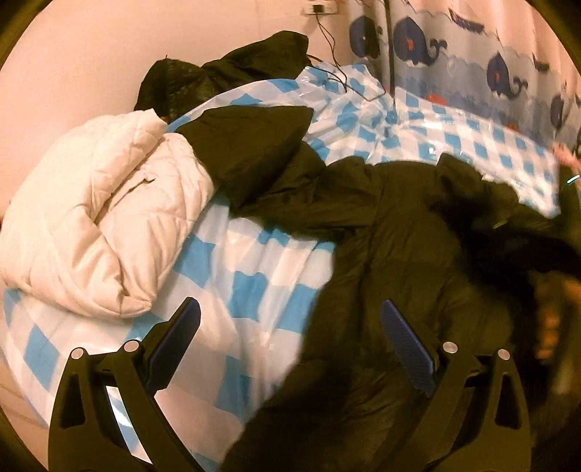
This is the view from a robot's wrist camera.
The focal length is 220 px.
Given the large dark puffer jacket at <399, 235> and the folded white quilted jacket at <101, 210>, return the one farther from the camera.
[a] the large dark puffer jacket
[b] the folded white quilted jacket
[a]
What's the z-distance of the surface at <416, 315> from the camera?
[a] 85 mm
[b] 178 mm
[b]
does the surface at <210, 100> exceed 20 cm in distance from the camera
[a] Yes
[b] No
[a]
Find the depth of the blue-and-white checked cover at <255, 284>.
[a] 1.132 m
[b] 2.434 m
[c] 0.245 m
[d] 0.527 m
[c]
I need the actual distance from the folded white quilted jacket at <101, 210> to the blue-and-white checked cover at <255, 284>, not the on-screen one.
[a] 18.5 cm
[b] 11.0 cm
[a]
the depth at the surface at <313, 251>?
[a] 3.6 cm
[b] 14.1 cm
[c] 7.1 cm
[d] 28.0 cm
[d]
